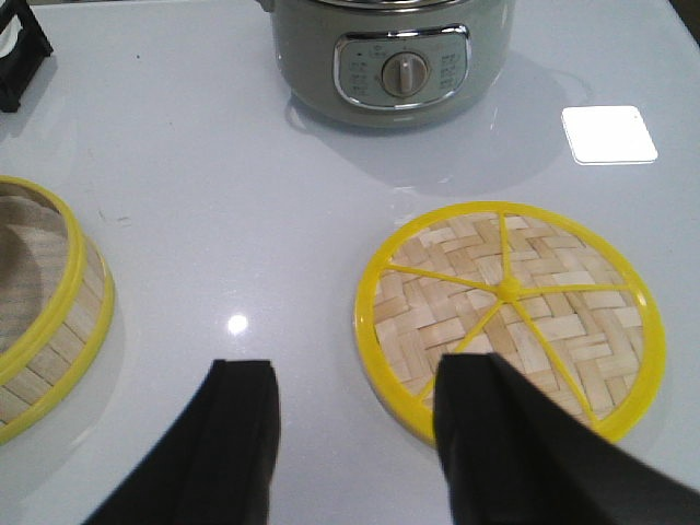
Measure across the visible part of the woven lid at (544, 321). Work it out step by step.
Physical size: about 22.1 cm
Edge pixels: (354, 324), (661, 320)
Size in pixels = sqrt((661 - 354)^2 + (324 - 320)^2) = 307 px
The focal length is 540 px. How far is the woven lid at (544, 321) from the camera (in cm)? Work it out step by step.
Depth = focal length * physical size / size in pixels = 540 * 22.1 / 307 = 38.9 cm
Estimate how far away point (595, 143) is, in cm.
53.3
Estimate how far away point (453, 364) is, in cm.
10.7
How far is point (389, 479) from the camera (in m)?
0.354
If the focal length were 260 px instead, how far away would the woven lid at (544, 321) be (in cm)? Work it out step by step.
Depth = focal length * physical size / size in pixels = 260 * 22.1 / 307 = 18.7 cm
